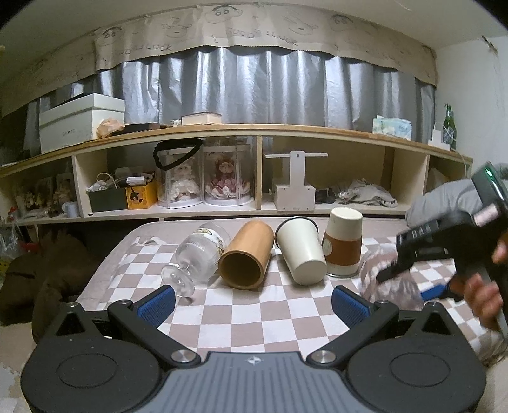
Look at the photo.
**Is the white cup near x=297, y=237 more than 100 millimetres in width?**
No.

